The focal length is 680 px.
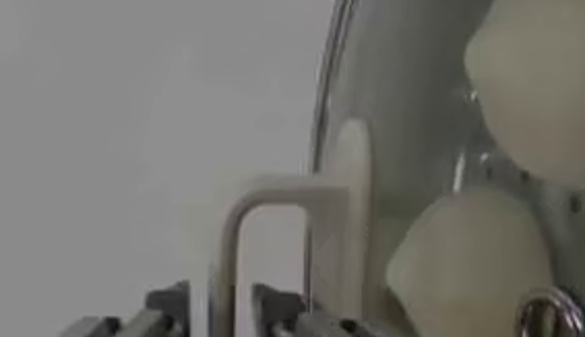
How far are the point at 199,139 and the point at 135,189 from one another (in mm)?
64

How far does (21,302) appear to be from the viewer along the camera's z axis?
516 mm

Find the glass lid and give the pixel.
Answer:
[430, 5]

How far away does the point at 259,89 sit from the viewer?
54.9 cm

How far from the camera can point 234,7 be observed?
53.9 centimetres

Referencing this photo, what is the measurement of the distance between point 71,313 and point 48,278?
0.033 meters

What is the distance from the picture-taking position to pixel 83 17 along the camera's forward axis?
1.671 feet

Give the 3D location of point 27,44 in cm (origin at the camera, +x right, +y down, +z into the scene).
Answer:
(-20.5, -9.6, 50.1)

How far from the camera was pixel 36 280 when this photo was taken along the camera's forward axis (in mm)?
516

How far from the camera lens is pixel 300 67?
0.558 m

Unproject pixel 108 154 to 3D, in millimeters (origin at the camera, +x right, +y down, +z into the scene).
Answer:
(-145, -11, 522)

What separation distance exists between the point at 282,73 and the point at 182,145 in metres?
0.099

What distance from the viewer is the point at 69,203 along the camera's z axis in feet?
1.697

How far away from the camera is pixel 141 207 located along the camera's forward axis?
53.1 cm

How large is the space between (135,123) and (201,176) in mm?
68
